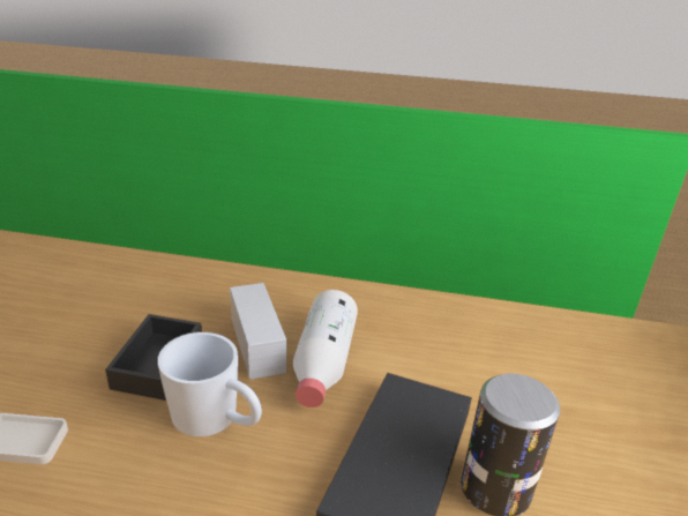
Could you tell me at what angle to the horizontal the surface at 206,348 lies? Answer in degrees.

87

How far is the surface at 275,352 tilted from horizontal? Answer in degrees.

90

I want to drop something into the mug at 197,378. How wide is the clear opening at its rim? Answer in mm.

71

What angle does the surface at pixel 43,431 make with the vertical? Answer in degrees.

90

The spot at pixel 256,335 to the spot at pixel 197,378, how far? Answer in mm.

79

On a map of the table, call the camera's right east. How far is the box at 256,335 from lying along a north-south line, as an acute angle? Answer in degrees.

20

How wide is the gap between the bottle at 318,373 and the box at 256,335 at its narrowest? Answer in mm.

10

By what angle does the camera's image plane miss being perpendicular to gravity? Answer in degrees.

59

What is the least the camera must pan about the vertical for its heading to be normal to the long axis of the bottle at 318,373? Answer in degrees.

81

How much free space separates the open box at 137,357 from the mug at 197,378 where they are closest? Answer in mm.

10

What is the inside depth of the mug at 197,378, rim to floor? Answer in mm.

72

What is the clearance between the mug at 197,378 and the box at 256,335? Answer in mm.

31

